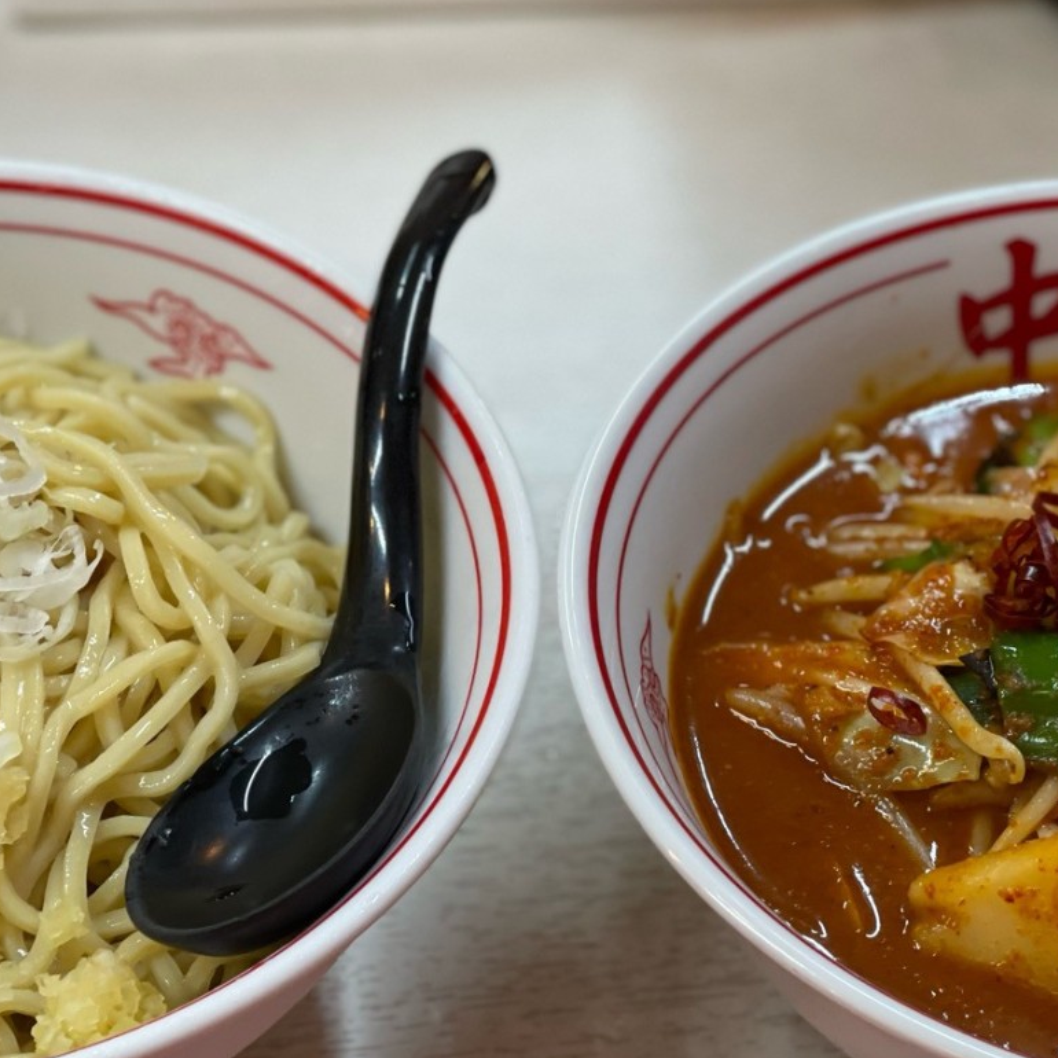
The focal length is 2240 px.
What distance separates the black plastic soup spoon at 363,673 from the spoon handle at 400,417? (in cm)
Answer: Looks like 5.6cm.
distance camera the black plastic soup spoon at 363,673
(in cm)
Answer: The camera is 41.1cm from the black plastic soup spoon at 363,673.
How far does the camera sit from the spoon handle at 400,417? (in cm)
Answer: Estimated at 43.7cm.
